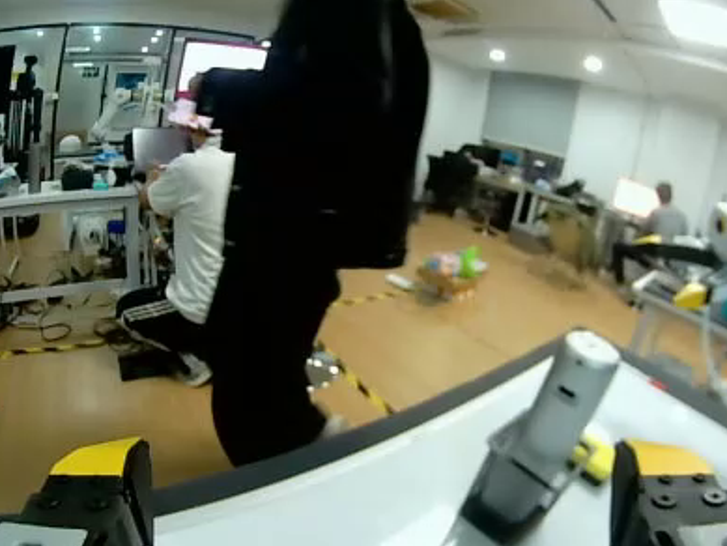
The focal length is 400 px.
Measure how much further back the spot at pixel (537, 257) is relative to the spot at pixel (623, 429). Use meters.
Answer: The extra depth of the spot at pixel (537, 257) over the spot at pixel (623, 429) is 3.94m.
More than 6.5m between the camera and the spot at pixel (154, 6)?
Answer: no
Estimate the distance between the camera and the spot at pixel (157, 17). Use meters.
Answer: The spot at pixel (157, 17) has a depth from the camera of 4.08m.
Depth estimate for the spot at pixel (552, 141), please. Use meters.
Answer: From where the picture was taken, the spot at pixel (552, 141) is about 4.71m away.
